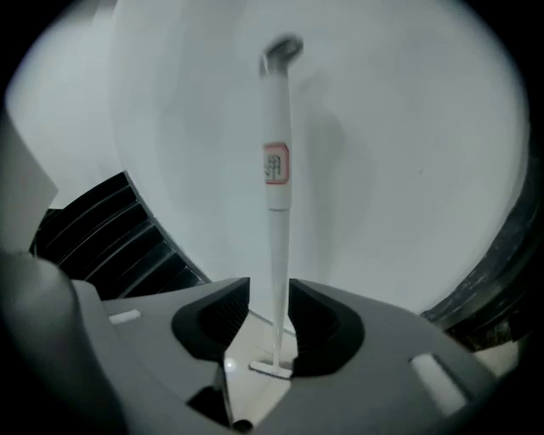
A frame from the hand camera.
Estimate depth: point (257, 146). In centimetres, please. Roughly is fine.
Around 14 cm.
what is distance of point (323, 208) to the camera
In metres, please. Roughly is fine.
Around 0.13 m.
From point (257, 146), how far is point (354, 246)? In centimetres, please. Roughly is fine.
Around 16 cm.
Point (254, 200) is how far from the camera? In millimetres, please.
Around 180 mm.
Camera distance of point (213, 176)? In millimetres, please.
Around 203 mm.
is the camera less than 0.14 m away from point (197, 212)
Nope.
